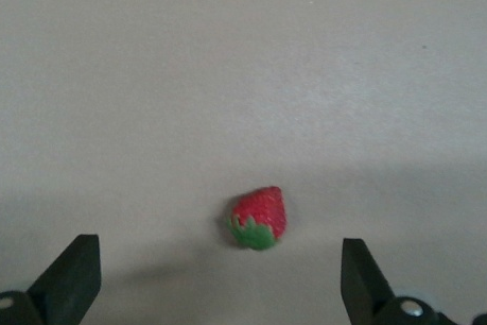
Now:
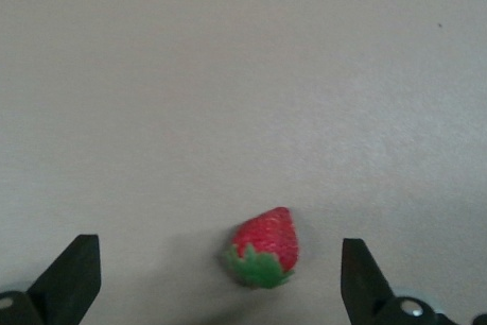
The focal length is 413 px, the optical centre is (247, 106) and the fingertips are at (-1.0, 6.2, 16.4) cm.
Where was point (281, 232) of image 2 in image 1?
[275, 208]
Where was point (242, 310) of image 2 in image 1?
[239, 268]
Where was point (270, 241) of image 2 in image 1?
[266, 216]
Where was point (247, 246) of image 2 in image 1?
[246, 218]
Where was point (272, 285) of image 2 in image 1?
[265, 248]
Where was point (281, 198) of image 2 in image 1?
[275, 175]
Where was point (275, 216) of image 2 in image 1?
[270, 194]
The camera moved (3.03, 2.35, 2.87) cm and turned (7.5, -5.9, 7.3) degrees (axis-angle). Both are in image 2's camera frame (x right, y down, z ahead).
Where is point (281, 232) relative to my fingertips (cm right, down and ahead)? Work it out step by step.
Match in image 1: (275, 208)
Lens distortion: small
Without the rotation = (275, 208) rotated by (-7.5, 5.9, -7.3) degrees = (337, 262)
Disparity in x = 337 − 281 = 56 px
Pixels from centre = 337 − 247 = 90 px
Depth = (focal length × move right − pixels from centre × move ahead) / disparity = (413 × 3.03 − 90 × 2.87) / 56 = (1251.39 − 258.3) / 56 = 993.09 / 56 = 17.7 cm
Right of the camera = (x − centre x) × depth / focal length = (281 − 247) × 17.7 / 413 = 1.5 cm
Down from the camera = (y − centre y) × depth / focal length = (232 − 106) × 17.7 / 413 = 5.4 cm
Offset = (right, down, depth) − fingertips = (1.5, 5.4, 17.7) − (-1.0, 6.2, 16.4) = (2.5, -0.8, 1.3) cm
Between the fingers? maybe
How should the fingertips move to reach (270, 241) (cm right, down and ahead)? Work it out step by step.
Match in image 1: (266, 216)
Lens distortion: small
Without the rotation = (266, 216) rotated by (-7.5, 5.9, -7.3) degrees = (329, 272)
Disparity in x = 329 − 270 = 59 px
Pixels from centre = 329 − 247 = 82 px
Depth = (focal length × move right − pixels from centre × move ahead) / disparity = (413 × 3.03 − 82 × 2.87) / 59 = (1251.39 − 235.34) / 59 = 1016.05 / 59 = 17.2 cm
Right of the camera = (x − centre x) × depth / focal length = (270 − 247) × 17.2 / 413 = 1.0 cm
Down from the camera = (y − centre y) × depth / focal length = (241 − 106) × 17.2 / 413 = 5.6 cm
Offset = (right, down, depth) − fingertips = (1.0, 5.6, 17.2) − (-1.0, 6.2, 16.4) = (2.0, -0.6, 0.8) cm
Between the fingers? maybe
